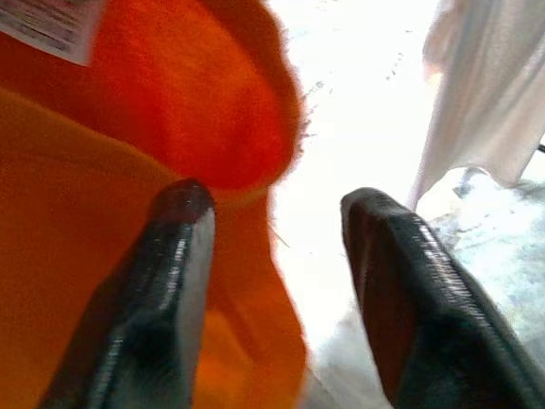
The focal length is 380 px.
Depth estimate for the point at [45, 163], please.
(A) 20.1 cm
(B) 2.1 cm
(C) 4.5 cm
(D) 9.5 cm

(D)

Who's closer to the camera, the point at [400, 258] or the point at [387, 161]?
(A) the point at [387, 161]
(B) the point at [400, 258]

(B)

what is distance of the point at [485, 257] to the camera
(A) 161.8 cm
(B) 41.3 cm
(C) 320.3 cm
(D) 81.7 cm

(D)

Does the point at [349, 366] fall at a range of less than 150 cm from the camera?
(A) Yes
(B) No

(A)

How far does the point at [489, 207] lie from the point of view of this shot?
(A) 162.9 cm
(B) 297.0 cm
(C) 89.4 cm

(C)

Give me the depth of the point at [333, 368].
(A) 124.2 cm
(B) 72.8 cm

(B)

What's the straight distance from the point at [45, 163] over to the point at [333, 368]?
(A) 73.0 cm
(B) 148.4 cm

(A)

